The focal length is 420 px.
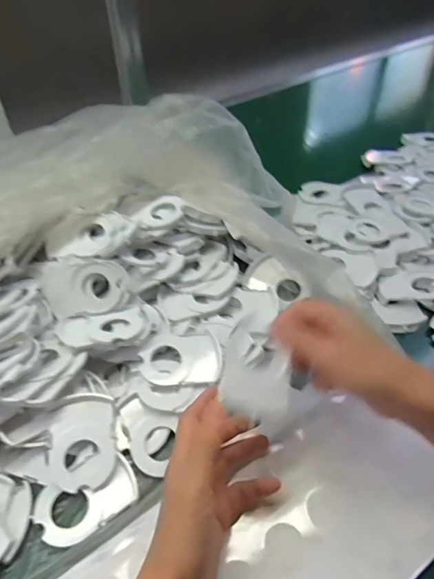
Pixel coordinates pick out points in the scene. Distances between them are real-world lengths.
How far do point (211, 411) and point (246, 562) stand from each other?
0.127 metres

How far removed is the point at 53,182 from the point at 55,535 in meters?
0.321

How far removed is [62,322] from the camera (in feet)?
1.402

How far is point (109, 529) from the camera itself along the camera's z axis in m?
0.332

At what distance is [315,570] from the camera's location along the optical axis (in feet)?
0.995

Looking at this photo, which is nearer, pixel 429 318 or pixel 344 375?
pixel 344 375

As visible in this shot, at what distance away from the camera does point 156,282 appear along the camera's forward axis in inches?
18.07

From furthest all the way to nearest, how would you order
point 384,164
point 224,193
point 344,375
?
point 384,164 → point 224,193 → point 344,375

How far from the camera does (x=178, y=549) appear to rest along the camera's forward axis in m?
0.235

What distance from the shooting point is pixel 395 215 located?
55.6cm

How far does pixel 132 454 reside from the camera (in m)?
0.363

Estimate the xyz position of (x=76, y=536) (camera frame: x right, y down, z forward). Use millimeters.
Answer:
(-110, 193, 325)

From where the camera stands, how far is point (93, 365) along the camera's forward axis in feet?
1.374

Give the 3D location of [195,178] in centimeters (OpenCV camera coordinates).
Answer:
(-2.7, -13.7, 51.3)

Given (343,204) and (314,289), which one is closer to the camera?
(314,289)

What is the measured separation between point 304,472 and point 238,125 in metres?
0.391

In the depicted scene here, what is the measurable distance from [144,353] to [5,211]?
0.196 m

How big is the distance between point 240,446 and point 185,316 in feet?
0.516

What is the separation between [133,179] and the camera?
19.85 inches

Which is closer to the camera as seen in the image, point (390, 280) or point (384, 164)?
point (390, 280)

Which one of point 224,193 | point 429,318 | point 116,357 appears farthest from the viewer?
point 224,193

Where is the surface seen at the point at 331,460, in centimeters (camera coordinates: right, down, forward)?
(9.7, 14.5, 35.2)

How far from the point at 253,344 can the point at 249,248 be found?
0.207 meters
